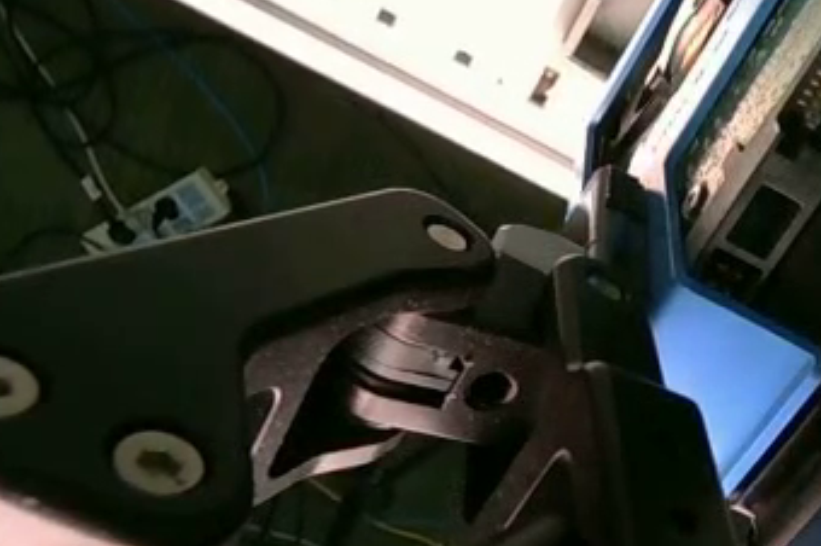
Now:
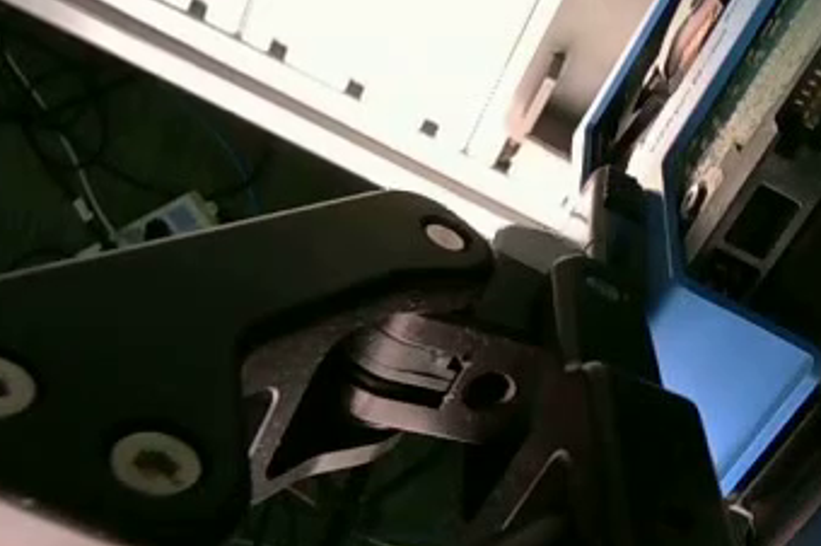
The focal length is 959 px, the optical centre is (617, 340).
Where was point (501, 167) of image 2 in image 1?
[537, 100]
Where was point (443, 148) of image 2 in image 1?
[477, 80]
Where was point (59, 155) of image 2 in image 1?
[67, 133]
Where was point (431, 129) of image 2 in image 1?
[464, 59]
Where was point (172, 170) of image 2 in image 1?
[182, 148]
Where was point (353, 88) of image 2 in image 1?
[385, 16]
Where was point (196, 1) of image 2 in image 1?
out of view
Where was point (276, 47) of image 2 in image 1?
out of view
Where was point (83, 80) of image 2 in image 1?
[91, 56]
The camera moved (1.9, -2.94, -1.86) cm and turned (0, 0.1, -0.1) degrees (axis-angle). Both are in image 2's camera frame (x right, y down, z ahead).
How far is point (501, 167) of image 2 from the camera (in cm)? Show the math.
In image 1: (537, 100)
Lens distortion: small
Corrected for the turn = (537, 100) rotated by (0, -0.1, 0.1) degrees = (536, 100)
Shift in y = 100 - 167 = -67 px
Pixels from centre = 100 - 340 = -240 px
Depth = (focal length · move down - pixels from centre · move ahead) / shift = (959 · (-2.94) - (-240) · (-1.86)) / (-67) = (-2819.46 - 446.4) / (-67) = -3265.86 / (-67) = 48.7 cm
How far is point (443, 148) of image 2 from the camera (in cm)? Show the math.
In image 1: (477, 80)
Lens distortion: small
Corrected for the turn = (477, 80) rotated by (0, -0.1, 0.1) degrees = (476, 80)
Shift in y = 80 - 148 = -68 px
Pixels from centre = 80 - 340 = -260 px
Depth = (focal length · move down - pixels from centre · move ahead) / shift = (959 · (-2.94) - (-260) · (-1.86)) / (-68) = (-2819.46 - 483.6) / (-68) = -3303.06 / (-68) = 48.6 cm
